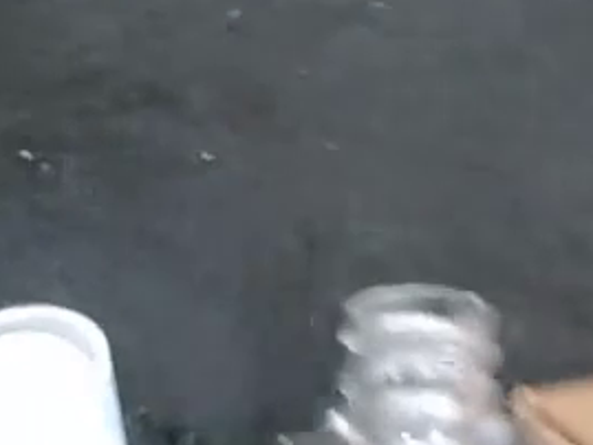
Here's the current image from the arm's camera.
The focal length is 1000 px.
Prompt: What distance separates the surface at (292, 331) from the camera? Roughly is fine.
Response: Close to 15 cm.

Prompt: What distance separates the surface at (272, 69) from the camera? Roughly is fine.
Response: Close to 14 cm.

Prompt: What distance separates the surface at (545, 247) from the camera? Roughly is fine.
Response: Close to 16 cm.

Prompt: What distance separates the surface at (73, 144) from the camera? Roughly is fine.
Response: Close to 14 cm.

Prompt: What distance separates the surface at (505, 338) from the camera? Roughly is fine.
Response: Close to 16 cm.

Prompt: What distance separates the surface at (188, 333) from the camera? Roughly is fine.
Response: Close to 15 cm.

